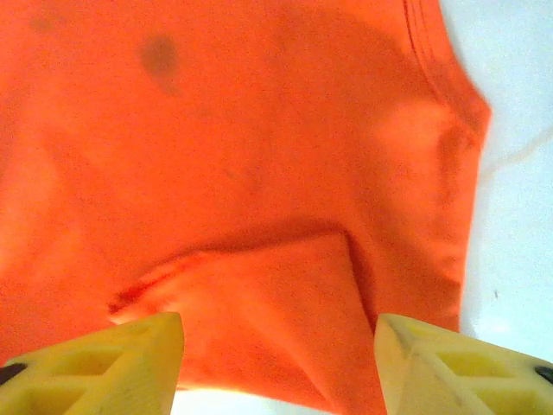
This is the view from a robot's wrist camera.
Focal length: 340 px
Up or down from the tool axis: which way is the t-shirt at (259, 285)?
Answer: down
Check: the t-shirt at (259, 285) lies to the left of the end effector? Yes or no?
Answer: yes
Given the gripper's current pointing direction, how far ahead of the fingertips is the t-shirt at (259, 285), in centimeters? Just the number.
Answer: 8.1
